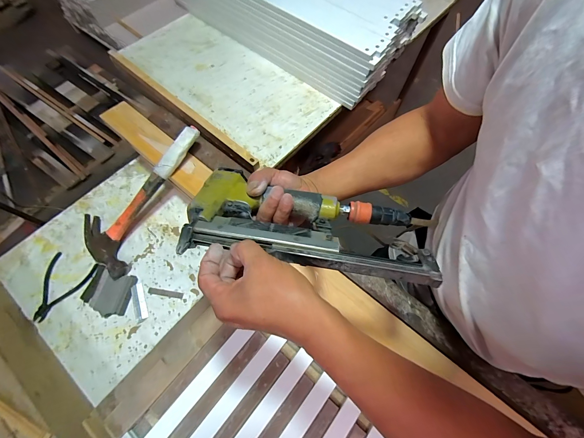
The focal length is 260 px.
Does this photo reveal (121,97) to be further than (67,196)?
Yes

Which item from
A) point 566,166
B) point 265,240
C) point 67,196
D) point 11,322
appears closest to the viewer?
point 566,166

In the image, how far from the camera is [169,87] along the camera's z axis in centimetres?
66.5

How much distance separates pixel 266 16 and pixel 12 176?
5.579ft

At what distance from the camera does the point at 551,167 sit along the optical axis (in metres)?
0.192

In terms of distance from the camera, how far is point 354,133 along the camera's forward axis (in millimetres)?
1354

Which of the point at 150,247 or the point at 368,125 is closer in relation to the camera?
the point at 150,247

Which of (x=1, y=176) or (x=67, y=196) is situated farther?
(x=1, y=176)

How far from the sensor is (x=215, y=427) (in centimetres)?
36.2

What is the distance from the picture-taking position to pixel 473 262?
0.291 meters

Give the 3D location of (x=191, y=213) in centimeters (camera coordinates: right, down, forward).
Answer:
(-11.1, -0.6, 29.1)

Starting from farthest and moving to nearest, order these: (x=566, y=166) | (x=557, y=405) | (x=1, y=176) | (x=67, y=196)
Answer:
(x=1, y=176), (x=67, y=196), (x=557, y=405), (x=566, y=166)

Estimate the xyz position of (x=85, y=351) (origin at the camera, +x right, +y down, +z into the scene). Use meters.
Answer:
(-0.333, 0.214, 0.426)

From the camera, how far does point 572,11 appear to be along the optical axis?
0.170 m

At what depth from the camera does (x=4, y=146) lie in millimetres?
1401

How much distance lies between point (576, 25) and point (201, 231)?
324mm

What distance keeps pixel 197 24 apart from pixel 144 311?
2.626 ft

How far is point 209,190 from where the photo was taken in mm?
319

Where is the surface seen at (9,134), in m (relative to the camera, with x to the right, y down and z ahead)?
(-1.524, -0.457, 1.427)

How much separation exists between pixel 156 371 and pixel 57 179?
140.5 cm

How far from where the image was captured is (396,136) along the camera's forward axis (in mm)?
368

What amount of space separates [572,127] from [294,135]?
0.502 metres

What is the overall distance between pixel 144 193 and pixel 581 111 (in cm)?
54.6
